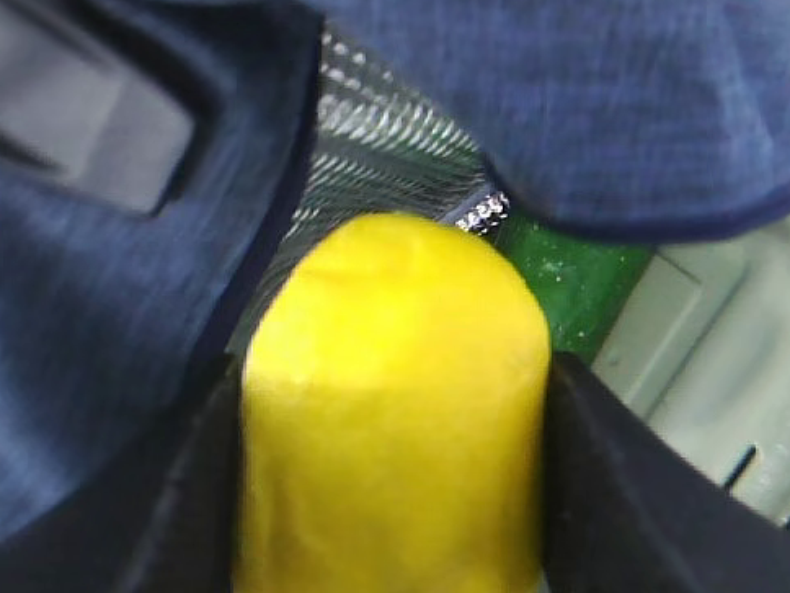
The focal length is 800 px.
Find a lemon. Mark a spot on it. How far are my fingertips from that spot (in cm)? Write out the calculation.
Where the fingertips would meet: at (389, 407), depth ≈ 12.1 cm
Lemon: at (399, 360), depth ≈ 10.4 cm
Forward = object depth - fingertip depth = 10.4 - 12.1 = -1.7 cm
Right of the fingertips ≈ 0.1 cm
Down from the fingertips ≈ -1.0 cm
Straight-line distance = sqrt(forward^2 + right^2 + down^2) = sqrt((-1.7)^2 + 0.1^2 + (-1.0)^2) = 2.0 cm
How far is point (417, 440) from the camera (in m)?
0.10
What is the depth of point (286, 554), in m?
0.10
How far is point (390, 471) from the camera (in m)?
0.10
